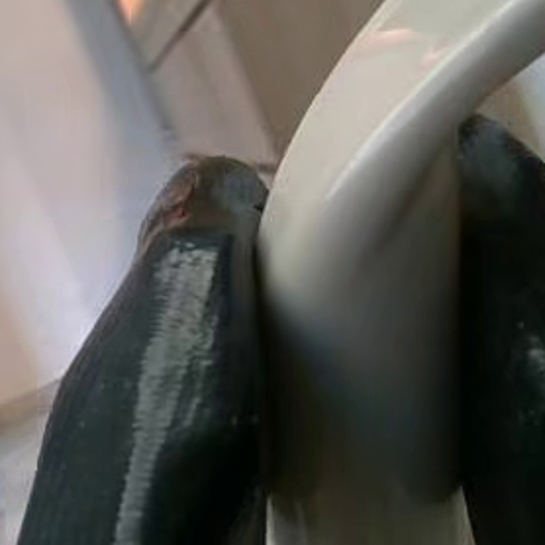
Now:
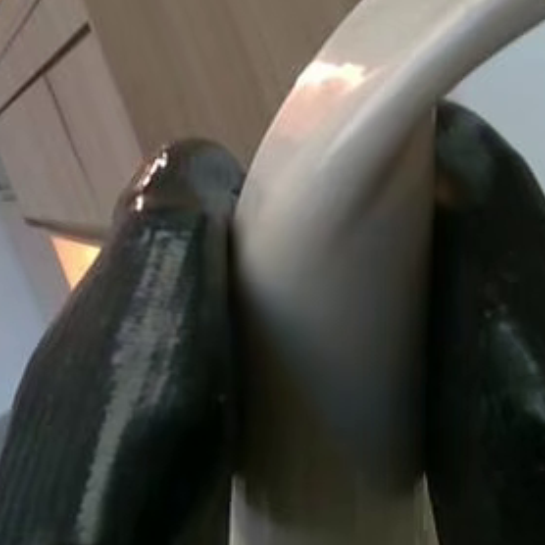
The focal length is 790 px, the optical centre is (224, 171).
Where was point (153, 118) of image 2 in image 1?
[259, 66]
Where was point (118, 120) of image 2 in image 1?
[233, 68]
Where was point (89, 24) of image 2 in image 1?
out of view
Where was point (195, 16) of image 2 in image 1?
out of view
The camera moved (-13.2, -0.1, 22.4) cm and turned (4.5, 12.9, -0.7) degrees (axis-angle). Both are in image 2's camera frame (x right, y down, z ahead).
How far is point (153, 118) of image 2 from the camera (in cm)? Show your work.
Same point in image 1: (259, 66)
Lens distortion: small
Corrected for the turn = (259, 66) rotated by (-4.5, -12.9, 0.7) degrees = (81, 127)
Disparity in x = 81 - 153 = -72 px
Pixels from centre = 81 - 224 = -143 px
Depth = (focal length * move right - pixels from centre * move ahead) / disparity = (790 * (-13.2) - (-143) * 22.4) / (-72) = (-10428 - (-3203.2)) / (-72) = -7224.8 / (-72) = 100.3 cm
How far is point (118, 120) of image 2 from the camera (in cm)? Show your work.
Same point in image 1: (233, 68)
Lens distortion: small
Corrected for the turn = (233, 68) rotated by (-4.5, -12.9, 0.7) degrees = (54, 128)
Disparity in x = 54 - 118 = -64 px
Pixels from centre = 54 - 224 = -170 px
Depth = (focal length * move right - pixels from centre * move ahead) / disparity = (790 * (-13.2) - (-170) * 22.4) / (-64) = (-10428 - (-3808)) / (-64) = -6620 / (-64) = 103.4 cm
